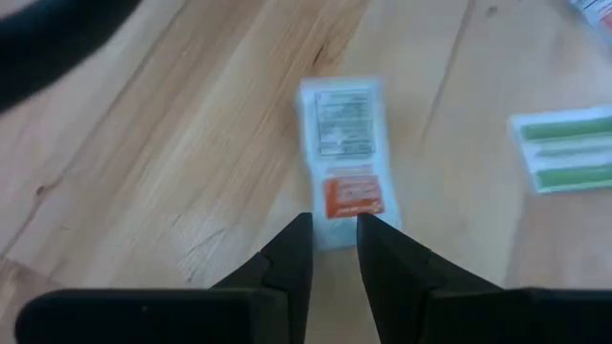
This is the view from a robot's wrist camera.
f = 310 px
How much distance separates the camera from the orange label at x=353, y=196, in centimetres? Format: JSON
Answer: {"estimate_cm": 11.5}
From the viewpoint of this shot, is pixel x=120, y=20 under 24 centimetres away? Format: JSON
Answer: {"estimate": true}
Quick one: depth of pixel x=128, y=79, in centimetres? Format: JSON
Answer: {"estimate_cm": 12.8}
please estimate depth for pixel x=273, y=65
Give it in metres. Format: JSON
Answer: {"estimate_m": 0.133}
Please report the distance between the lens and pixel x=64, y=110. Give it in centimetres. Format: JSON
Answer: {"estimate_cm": 12.2}
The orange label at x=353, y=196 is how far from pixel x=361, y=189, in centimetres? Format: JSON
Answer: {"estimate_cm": 0.4}
